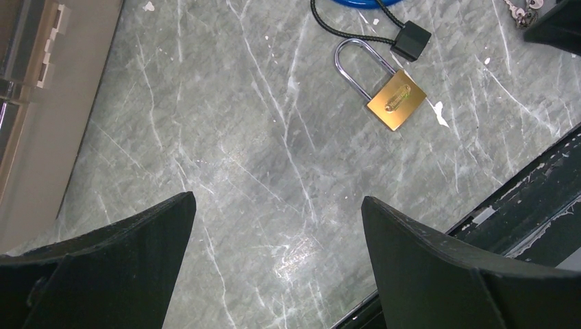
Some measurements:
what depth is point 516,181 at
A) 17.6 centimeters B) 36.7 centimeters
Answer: B
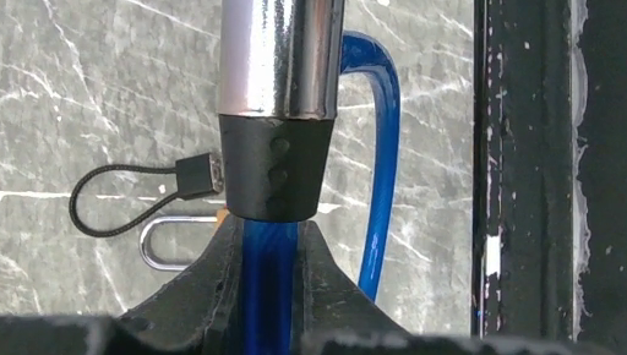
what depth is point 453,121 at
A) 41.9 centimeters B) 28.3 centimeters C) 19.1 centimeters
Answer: A
